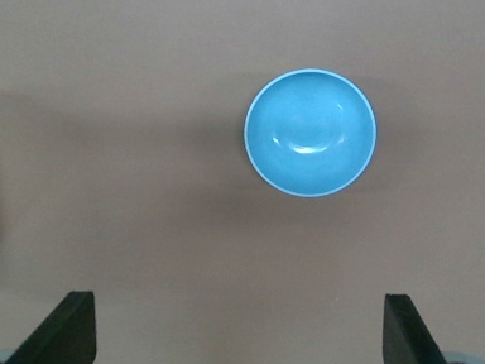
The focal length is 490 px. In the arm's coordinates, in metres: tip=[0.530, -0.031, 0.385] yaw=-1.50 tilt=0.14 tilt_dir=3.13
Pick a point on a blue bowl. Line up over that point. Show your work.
Blue bowl: pixel (310, 129)
Where the gripper would land: (267, 97)
Offset right in the image ≈ 0.047 m
Offset up in the image ≈ -0.038 m
Image right, in the arm's axes = (cos(yaw), sin(yaw)) = (cos(-1.50), sin(-1.50)) = (0.071, -0.997)
Image up, in the arm's axes = (-sin(yaw), cos(yaw)) = (0.997, 0.071)
Move = offset right × image right + offset up × image up = 0.047 × (0.071, -0.997) + (-0.038) × (0.997, 0.071) = (-0.035, -0.050) m
Goal = tip + move = (0.530, -0.031) + (-0.035, -0.050) = (0.495, -0.081) m
Length of the move = √((-0.035)² + (-0.050)²) = 0.061 m
Lined up before the move (within 0.02 m)? 0.061 ≥ 0.02, so no
